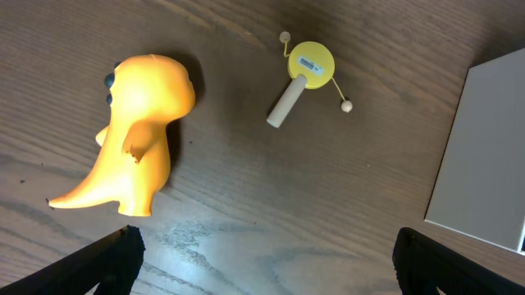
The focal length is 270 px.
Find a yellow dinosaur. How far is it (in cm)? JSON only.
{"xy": [152, 97], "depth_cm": 21.5}
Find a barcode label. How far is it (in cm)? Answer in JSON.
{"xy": [303, 61], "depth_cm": 27.7}
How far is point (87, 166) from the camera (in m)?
0.263
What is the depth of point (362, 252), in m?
0.289
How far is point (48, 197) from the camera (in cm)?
25.9
